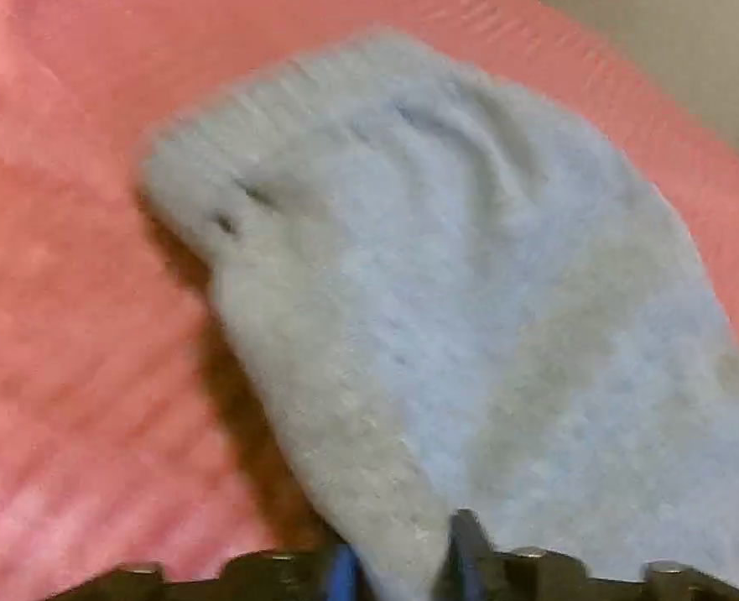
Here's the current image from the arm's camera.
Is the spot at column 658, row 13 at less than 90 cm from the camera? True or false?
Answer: False.
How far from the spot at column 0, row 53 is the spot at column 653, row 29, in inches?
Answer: 72.3
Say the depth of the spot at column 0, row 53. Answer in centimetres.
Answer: 21.8
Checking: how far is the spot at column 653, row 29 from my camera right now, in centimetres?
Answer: 160.4
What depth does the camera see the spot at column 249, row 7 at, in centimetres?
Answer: 30.5
